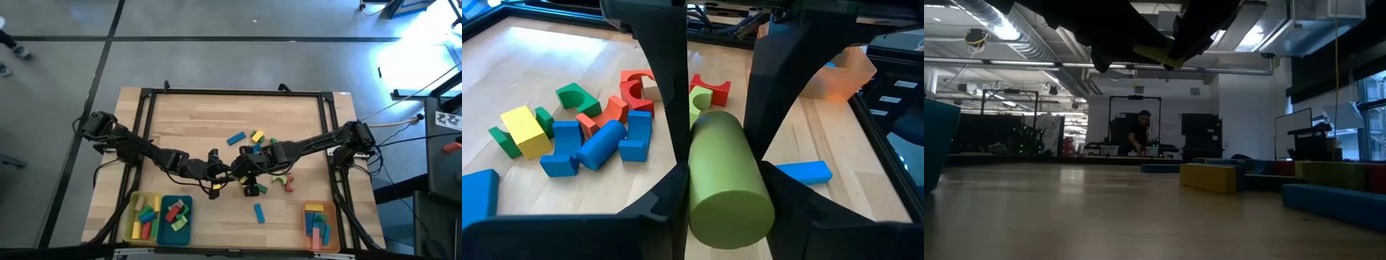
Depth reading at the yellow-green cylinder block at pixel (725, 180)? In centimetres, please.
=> Roughly 7.6 cm.
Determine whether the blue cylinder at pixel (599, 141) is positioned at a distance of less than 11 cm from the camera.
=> No.
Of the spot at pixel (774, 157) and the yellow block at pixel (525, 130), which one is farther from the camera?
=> The spot at pixel (774, 157).
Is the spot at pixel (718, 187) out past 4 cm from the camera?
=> Yes.
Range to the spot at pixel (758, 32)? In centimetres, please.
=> Roughly 45.2 cm.
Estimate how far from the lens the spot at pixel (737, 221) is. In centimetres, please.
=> Roughly 7.7 cm.
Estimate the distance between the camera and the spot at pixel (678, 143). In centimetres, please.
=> Roughly 11.1 cm.
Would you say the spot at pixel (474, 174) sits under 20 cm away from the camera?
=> No.
